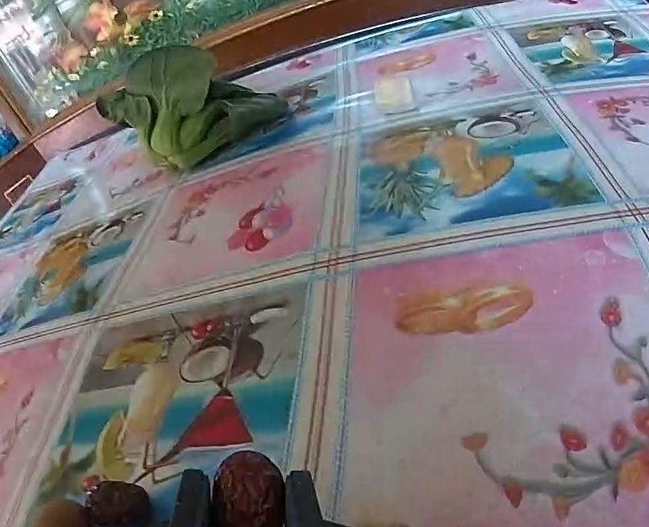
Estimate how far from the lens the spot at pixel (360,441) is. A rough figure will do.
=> 0.16 m
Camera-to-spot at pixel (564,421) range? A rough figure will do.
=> 0.14 m
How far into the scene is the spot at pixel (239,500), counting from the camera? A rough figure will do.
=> 0.10 m
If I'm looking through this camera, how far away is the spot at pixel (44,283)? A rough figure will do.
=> 0.35 m
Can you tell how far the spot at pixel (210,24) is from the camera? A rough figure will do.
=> 1.17 m
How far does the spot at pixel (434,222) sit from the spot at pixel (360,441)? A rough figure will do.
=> 0.12 m
